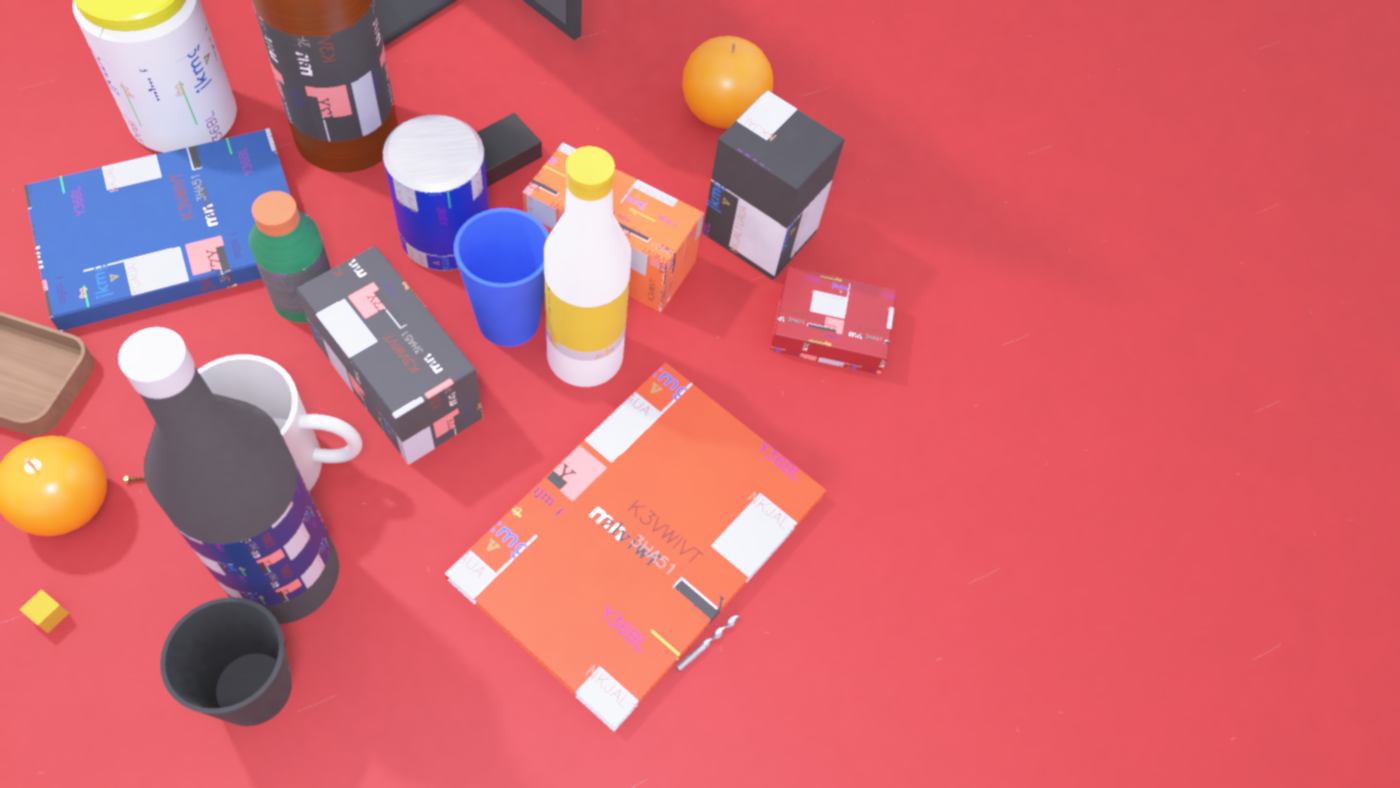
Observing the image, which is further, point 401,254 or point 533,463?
point 401,254

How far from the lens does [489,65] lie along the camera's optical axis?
42.18 inches

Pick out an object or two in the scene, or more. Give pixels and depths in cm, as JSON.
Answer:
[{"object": "bottle", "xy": [286, 251], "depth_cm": 85.1}]

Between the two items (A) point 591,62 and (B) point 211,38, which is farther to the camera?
(A) point 591,62

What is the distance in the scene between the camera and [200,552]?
701 millimetres

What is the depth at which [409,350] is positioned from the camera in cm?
83.5

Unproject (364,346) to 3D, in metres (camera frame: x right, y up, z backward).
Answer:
(-0.237, 0.034, -0.833)

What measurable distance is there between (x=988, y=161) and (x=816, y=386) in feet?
0.978

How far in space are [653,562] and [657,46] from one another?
515mm

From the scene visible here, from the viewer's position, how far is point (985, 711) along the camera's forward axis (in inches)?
32.65

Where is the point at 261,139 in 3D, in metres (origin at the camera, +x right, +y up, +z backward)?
(-0.365, 0.212, -0.981)

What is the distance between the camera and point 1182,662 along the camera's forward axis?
86.1 cm

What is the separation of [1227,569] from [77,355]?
0.888 meters

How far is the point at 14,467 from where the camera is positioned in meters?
0.781

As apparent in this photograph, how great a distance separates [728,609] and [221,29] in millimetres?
694

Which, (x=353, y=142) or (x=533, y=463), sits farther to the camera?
(x=353, y=142)

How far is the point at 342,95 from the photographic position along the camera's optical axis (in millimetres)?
921

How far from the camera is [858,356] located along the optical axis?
0.936 metres
